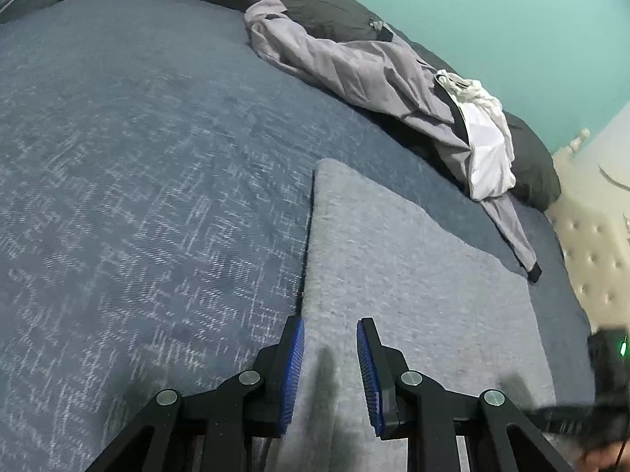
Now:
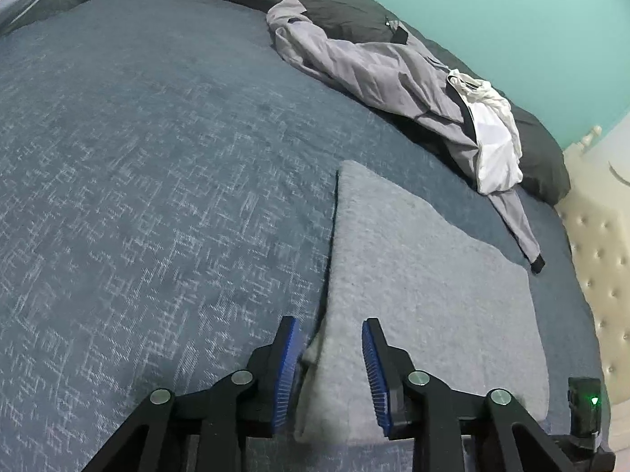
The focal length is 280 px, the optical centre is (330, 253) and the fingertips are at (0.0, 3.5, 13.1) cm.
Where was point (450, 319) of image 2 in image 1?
[446, 328]
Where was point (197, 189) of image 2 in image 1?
[136, 191]
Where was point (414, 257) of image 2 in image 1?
[407, 271]
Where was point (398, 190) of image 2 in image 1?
[386, 192]
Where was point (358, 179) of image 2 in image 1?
[339, 178]
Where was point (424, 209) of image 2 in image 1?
[415, 214]
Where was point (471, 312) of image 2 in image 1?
[467, 320]
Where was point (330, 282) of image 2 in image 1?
[304, 311]
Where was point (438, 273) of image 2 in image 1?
[432, 285]
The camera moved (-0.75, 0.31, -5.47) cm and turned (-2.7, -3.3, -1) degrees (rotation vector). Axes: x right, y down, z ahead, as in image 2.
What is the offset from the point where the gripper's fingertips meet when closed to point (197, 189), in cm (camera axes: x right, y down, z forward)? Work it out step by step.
Match in image 1: (136, 191)
Lens distortion: too large to triangulate
Estimated depth: about 20.7 cm
Right of the camera: about -10.9 cm
Down from the camera: about -5.3 cm
Offset = (right, down, depth) - fingertips = (-10.9, -5.3, 20.7) - (0.0, 3.5, 13.1) = (-10.9, -8.8, 7.6) cm
Between the fingers? no
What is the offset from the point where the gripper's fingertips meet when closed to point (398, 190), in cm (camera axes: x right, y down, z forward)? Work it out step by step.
Match in image 1: (386, 192)
Lens distortion: too large to triangulate
Estimated depth: about 32.5 cm
Right of the camera: about 8.3 cm
Down from the camera: about -7.7 cm
Offset = (right, down, depth) - fingertips = (8.3, -7.7, 32.5) - (0.0, 3.5, 13.1) = (8.3, -11.2, 19.4) cm
Between the fingers? no
